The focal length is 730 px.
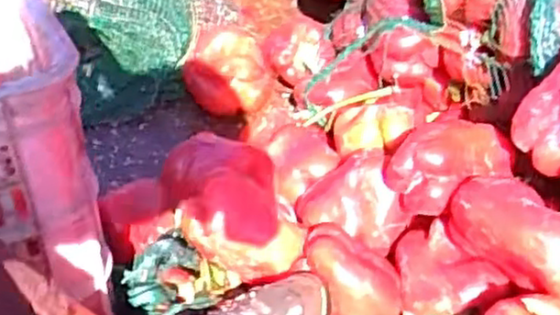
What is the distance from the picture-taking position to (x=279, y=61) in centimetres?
97.6

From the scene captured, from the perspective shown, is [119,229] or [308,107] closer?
[119,229]

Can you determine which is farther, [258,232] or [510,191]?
[258,232]

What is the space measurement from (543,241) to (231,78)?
18.87 inches

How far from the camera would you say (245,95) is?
3.117 ft

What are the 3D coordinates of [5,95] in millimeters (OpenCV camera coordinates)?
(-165, -37, 435)

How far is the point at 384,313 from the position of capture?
2.065ft

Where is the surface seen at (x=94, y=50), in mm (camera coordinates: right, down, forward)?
(-266, -154, 1044)

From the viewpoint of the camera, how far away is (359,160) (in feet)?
2.383

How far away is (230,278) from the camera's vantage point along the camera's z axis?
708mm

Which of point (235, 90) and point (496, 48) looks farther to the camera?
point (235, 90)

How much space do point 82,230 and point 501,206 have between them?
13.00 inches

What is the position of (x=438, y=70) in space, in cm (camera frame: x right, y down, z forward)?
(17.7, -9.7, 83.0)

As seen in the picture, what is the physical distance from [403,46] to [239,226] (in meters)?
0.299

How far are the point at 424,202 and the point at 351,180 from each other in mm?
83

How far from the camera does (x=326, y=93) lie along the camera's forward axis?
872 millimetres

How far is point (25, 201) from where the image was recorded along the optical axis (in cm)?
49.0

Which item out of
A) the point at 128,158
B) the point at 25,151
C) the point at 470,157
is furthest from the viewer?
the point at 128,158

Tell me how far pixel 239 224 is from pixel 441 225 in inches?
7.24

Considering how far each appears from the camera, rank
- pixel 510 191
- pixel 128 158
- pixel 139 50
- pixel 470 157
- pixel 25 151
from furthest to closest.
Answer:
pixel 139 50, pixel 128 158, pixel 470 157, pixel 510 191, pixel 25 151

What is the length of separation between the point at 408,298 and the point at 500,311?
99 millimetres

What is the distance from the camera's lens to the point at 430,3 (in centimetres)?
75.7

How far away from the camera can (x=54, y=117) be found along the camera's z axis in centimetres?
46.9
